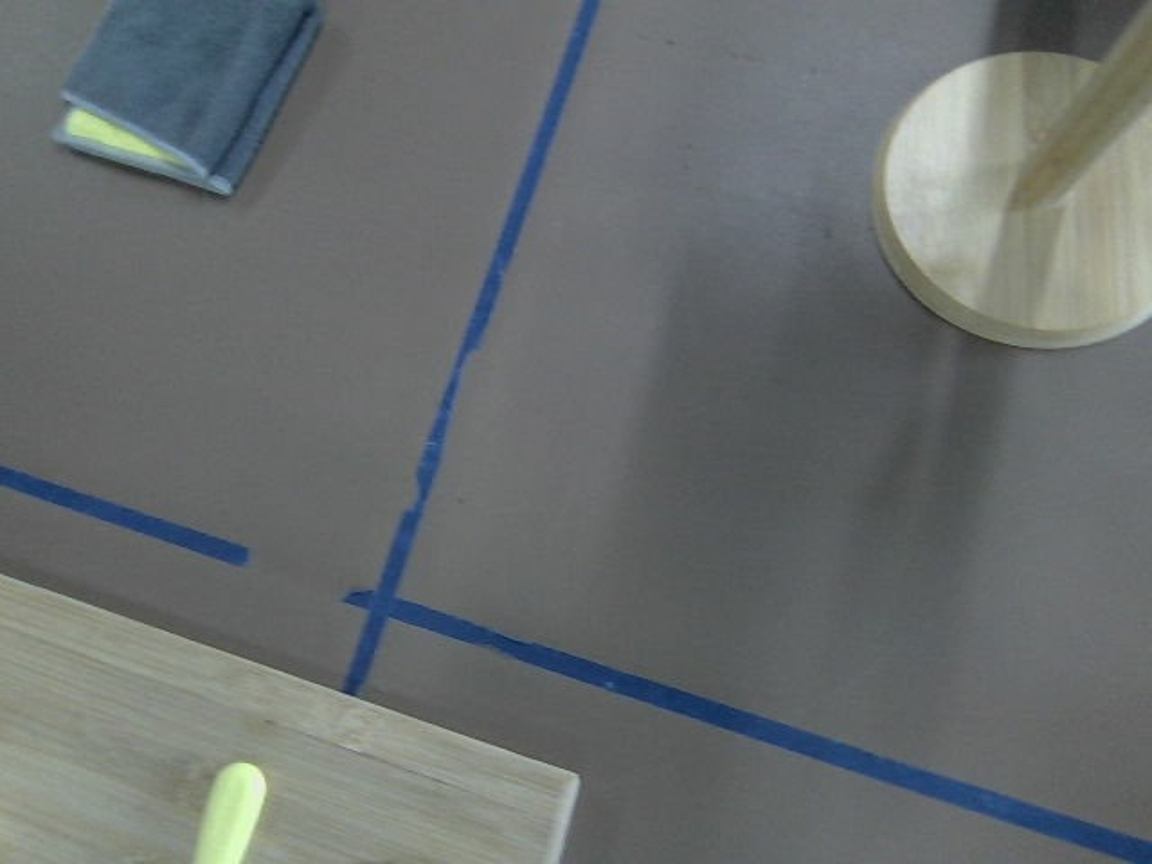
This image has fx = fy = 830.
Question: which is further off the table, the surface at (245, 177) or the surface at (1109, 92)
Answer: the surface at (1109, 92)

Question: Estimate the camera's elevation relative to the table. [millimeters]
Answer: approx. 389 millimetres

